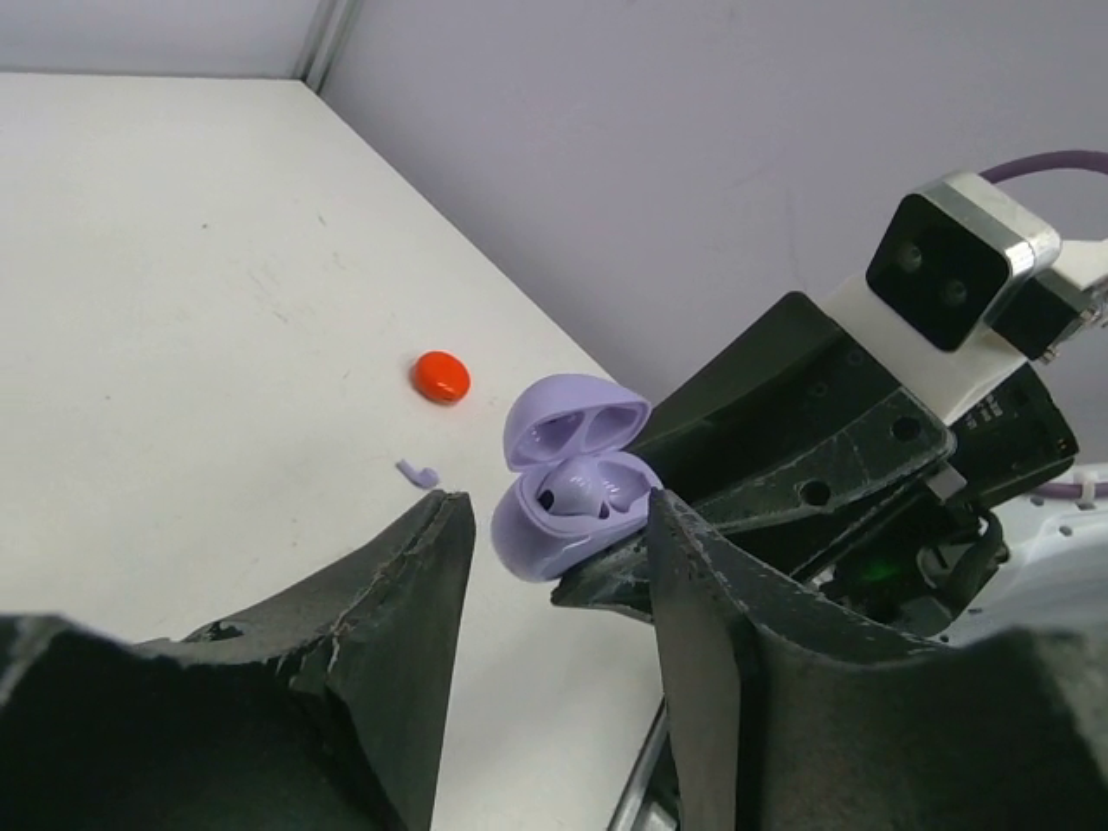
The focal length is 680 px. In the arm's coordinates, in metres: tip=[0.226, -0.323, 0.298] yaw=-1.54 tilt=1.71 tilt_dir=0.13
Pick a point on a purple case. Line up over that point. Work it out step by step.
Purple case: at (579, 497)
Going straight down, the gripper lands at: (539, 521)
Offset right in the picture ≈ 0.007 m
Offset up in the picture ≈ 0.007 m
Picture right, in the arm's axes = (cos(yaw), sin(yaw)) = (cos(-1.54), sin(-1.54)) = (0.031, -1.000)
Picture up, in the arm's axes = (-sin(yaw), cos(yaw)) = (1.000, 0.031)
Move = offset right × picture right + offset up × picture up = 0.007 × (0.031, -1.000) + 0.007 × (1.000, 0.031) = (0.007, -0.007) m
Target = tip + move = (0.226, -0.323) + (0.007, -0.007) = (0.233, -0.330) m
Length of the move = √(0.007² + (-0.007)²) = 0.010 m
Already lined up (within 0.02 m)? 0.010 < 0.02, so yes
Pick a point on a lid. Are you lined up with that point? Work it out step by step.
Lid: at (566, 416)
Going straight down, the gripper lands at: (539, 521)
Offset right in the picture ≈ -0.001 m
Offset up in the picture ≈ 0.024 m
Picture right, in the arm's axes = (cos(yaw), sin(yaw)) = (cos(-1.54), sin(-1.54)) = (0.031, -1.000)
Picture up, in the arm's axes = (-sin(yaw), cos(yaw)) = (1.000, 0.031)
Move = offset right × picture right + offset up × picture up = -0.001 × (0.031, -1.000) + 0.024 × (1.000, 0.031) = (0.024, 0.002) m
Target = tip + move = (0.226, -0.323) + (0.024, 0.002) = (0.250, -0.321) m
Length of the move = √(0.024² + 0.002²) = 0.024 m
Lined up (within 0.02 m)? 0.024 ≥ 0.02, so no
